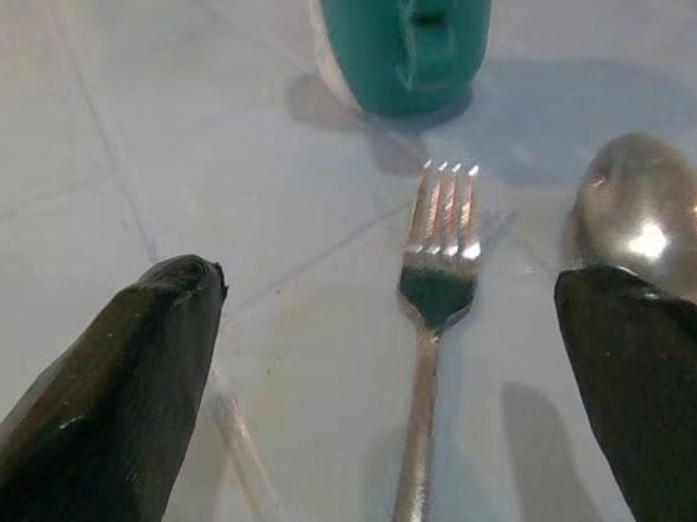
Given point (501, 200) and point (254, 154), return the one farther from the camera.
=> Point (254, 154)
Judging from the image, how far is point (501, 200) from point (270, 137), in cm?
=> ~10.0 centimeters
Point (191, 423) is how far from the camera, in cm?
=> ~8.6 centimeters
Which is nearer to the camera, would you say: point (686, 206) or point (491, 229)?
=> Point (686, 206)
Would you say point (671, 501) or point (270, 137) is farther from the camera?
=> Point (270, 137)
